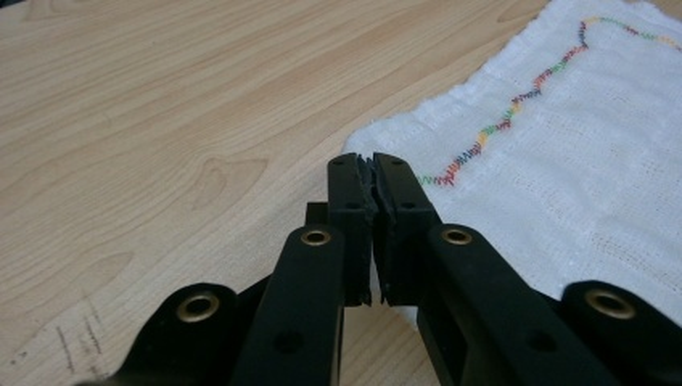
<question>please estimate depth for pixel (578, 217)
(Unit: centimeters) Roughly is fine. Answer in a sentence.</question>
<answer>By my estimate, pixel (578, 217) is 15 cm from the camera.</answer>
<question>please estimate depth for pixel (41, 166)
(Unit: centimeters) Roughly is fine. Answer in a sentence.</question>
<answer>By my estimate, pixel (41, 166) is 15 cm from the camera.</answer>
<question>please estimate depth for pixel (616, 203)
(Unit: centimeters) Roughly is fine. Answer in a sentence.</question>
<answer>By my estimate, pixel (616, 203) is 15 cm from the camera.</answer>
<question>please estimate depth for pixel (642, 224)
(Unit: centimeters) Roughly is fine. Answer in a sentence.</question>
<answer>By my estimate, pixel (642, 224) is 15 cm from the camera.</answer>
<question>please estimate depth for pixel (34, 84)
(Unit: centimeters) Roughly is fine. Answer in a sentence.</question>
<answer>By my estimate, pixel (34, 84) is 18 cm from the camera.</answer>
